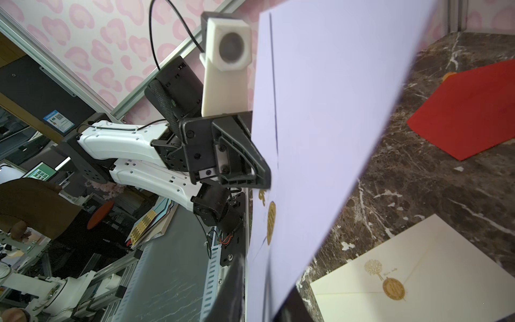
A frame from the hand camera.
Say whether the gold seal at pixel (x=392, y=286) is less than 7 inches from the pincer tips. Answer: No
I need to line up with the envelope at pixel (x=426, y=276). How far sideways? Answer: 22.8 centimetres right to line up with the envelope at pixel (x=426, y=276).
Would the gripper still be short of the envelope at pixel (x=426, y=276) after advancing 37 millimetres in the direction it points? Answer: Yes
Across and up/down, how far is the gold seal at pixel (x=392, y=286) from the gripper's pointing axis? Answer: Aligning the claw with the gold seal at pixel (x=392, y=286) in the gripper frame takes 19.1 centimetres right and 17.2 centimetres down.
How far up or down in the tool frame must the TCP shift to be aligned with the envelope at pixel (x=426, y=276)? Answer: For the arm to point straight at the envelope at pixel (x=426, y=276), its up/down shift in the gripper's own frame is 14.8 centimetres down.
